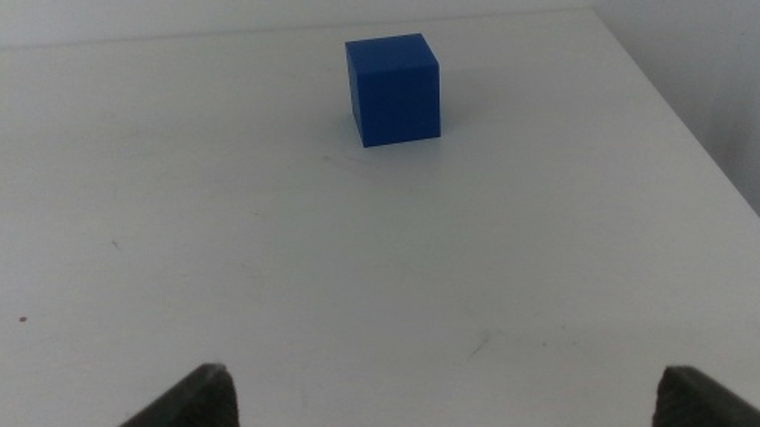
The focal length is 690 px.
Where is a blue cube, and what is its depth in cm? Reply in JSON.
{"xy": [394, 89], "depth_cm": 42.5}
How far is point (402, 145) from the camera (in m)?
0.449
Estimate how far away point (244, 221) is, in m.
0.388
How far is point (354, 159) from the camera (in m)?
0.438
